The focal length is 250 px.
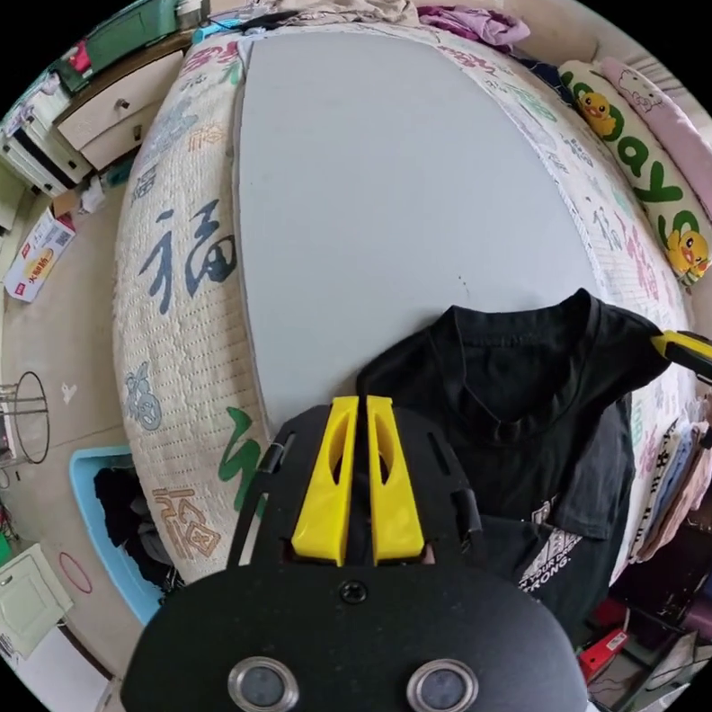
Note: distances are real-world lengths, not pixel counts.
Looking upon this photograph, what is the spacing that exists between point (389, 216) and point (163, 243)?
0.782 ft

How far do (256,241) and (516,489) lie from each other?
346mm

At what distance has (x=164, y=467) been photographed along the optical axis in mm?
191

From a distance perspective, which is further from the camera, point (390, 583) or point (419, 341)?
point (419, 341)

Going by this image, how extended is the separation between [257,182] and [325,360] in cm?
19.4

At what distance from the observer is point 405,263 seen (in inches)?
8.70

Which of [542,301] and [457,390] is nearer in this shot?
[457,390]

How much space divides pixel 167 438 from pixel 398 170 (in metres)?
0.363

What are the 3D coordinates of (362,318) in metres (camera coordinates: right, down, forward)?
(0.005, -0.031, 0.208)

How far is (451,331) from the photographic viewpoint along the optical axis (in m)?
0.202

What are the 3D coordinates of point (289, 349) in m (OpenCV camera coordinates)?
(-0.053, -0.006, 0.196)

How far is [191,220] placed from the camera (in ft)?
0.720

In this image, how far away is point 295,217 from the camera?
0.212 m

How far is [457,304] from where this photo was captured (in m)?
0.224

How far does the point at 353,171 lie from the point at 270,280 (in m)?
0.150

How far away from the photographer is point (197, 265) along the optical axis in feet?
0.708

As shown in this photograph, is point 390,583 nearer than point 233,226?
Yes

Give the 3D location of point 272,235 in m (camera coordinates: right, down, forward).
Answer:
(-0.073, -0.108, 0.207)

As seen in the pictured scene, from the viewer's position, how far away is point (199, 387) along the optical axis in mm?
203

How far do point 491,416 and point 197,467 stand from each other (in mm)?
272

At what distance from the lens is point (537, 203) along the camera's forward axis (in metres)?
0.271
